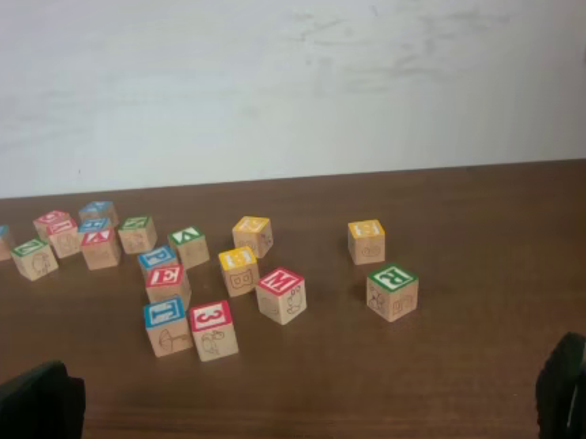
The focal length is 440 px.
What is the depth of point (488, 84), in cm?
55.4
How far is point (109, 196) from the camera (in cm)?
63.7
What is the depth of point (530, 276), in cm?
38.7
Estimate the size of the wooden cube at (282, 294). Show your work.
Physical span ≈ 4.6 cm
Edges: (260, 310), (303, 280)
Apparent span = √((303 - 260)² + (310 - 280)²) = 52 px
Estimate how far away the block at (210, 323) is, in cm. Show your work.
Physical span ≈ 4.1 cm
Edges: (206, 304), (219, 357)
Apparent span = √((219 - 206)² + (357 - 304)²) = 55 px
Depth = focal length · physical span / apparent span = 440 · 4.1 / 55 = 32.8 cm
